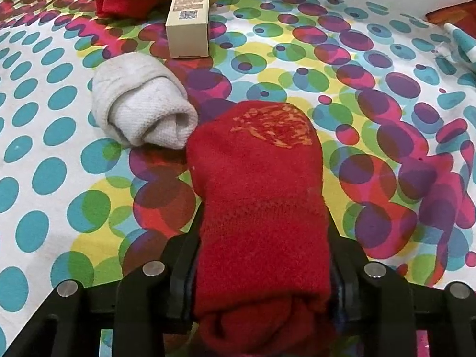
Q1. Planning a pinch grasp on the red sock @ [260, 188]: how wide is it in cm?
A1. 3.8

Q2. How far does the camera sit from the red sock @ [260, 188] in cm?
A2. 8.9

